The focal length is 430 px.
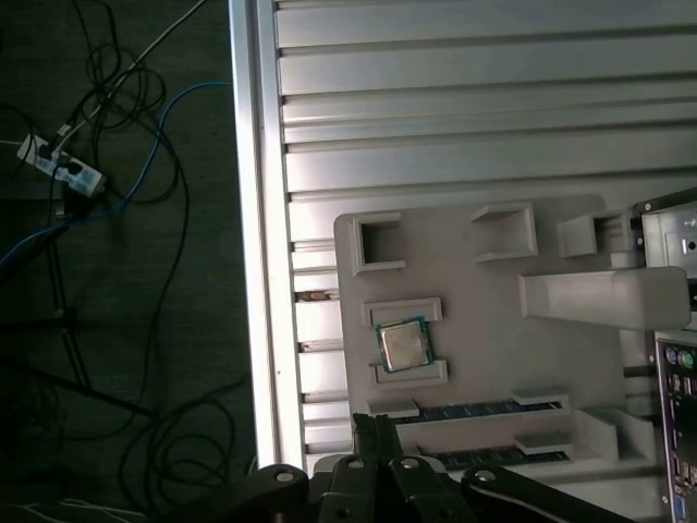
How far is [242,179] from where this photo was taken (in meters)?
0.34

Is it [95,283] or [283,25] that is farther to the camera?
[95,283]

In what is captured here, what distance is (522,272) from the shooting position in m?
0.34

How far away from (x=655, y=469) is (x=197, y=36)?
1.36m

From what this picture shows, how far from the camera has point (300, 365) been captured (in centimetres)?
34.2

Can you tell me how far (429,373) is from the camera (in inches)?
12.79

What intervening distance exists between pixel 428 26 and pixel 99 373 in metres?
1.22

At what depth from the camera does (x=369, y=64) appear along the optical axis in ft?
1.15

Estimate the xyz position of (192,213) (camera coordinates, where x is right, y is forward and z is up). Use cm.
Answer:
(-43.3, 119.1, 15.1)

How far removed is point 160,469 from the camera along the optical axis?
1.17 meters

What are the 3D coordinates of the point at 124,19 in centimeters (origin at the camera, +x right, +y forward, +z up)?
(-63.1, 120.1, 70.0)

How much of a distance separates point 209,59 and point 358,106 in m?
1.05

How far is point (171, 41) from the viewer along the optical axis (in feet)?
3.95

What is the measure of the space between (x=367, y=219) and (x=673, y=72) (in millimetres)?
292

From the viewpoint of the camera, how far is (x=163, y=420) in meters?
1.18

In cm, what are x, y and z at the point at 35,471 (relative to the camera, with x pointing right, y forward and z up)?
(-86.2, 117.3, -56.1)

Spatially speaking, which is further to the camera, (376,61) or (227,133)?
(227,133)

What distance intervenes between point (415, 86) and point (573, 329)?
0.763ft

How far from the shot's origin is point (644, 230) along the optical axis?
1.116ft

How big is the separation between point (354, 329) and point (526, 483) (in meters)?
0.23

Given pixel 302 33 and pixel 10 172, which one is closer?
pixel 302 33
